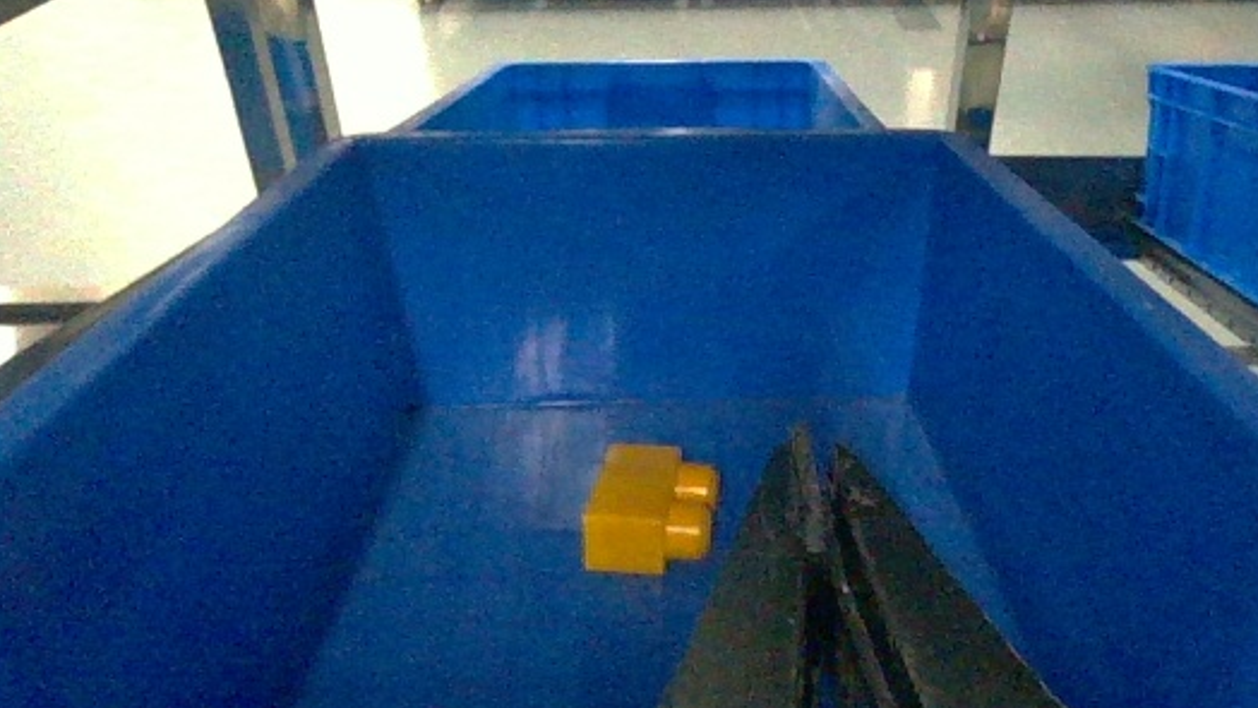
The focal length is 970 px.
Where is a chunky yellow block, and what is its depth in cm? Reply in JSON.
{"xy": [647, 519], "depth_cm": 45.0}
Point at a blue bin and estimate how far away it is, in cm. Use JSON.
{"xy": [620, 94], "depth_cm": 97.6}
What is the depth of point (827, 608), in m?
0.104
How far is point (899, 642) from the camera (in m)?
0.073
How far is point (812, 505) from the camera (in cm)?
9.7
